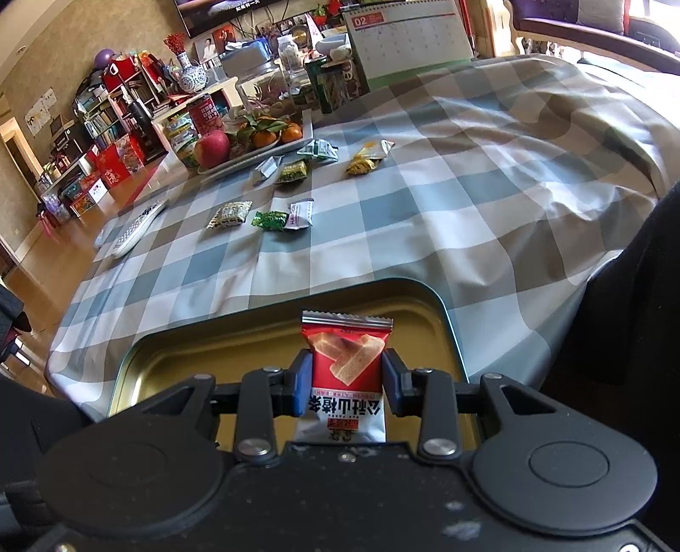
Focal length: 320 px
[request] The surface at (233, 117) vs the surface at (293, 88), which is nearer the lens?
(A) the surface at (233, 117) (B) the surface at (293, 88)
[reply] B
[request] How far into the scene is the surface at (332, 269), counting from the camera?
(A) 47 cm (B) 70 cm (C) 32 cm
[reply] C
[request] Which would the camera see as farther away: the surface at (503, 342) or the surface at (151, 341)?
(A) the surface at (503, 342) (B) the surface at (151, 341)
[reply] B
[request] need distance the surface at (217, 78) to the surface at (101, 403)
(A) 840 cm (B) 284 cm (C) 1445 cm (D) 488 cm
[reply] B
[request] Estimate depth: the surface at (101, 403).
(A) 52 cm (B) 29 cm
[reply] B
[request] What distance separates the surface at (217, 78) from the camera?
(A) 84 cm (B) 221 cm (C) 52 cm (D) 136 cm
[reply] B
